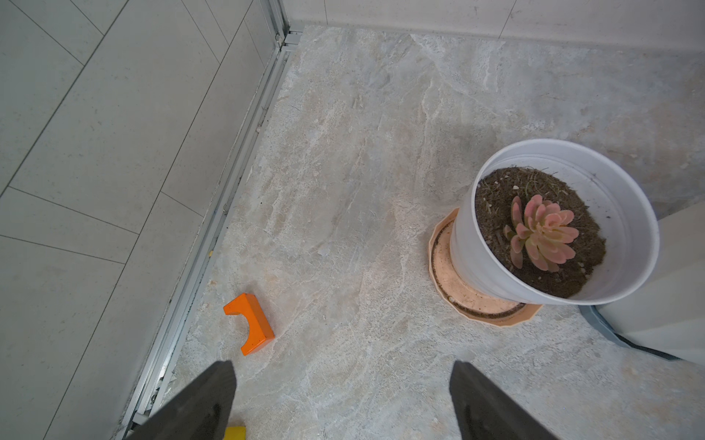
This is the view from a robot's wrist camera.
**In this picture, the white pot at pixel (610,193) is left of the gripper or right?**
right

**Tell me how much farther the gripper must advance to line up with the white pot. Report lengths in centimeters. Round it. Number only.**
13

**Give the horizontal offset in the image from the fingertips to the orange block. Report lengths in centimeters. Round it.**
left by 11

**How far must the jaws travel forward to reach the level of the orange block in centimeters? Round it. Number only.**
15

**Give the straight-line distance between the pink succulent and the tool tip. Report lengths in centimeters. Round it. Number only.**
21

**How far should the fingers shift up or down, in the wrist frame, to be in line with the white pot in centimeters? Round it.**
up by 2

